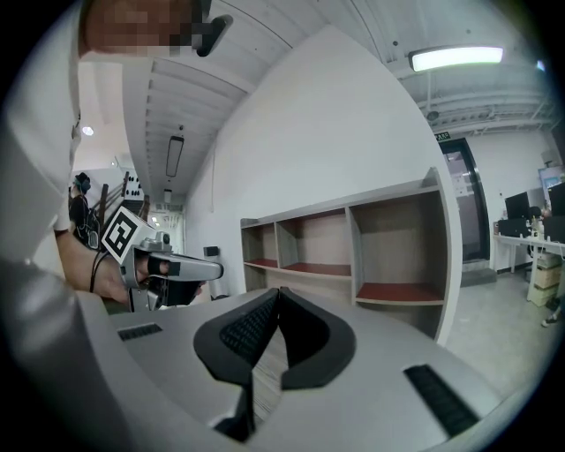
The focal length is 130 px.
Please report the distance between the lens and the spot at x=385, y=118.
around 35.7 centimeters
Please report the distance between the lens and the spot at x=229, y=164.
around 126.7 centimeters
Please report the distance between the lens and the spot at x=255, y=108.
around 97.9 centimeters
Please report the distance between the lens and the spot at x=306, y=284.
around 60.2 centimeters
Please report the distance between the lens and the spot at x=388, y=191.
around 37.4 centimeters
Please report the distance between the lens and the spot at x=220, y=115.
around 143.5 centimeters
